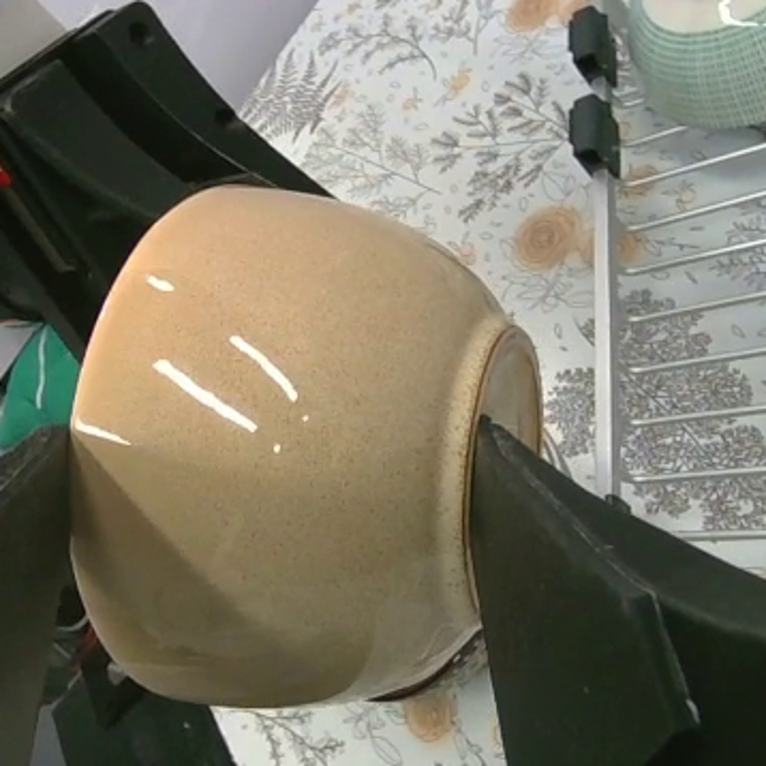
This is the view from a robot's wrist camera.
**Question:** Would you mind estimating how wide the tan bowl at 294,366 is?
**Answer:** 0.068 m

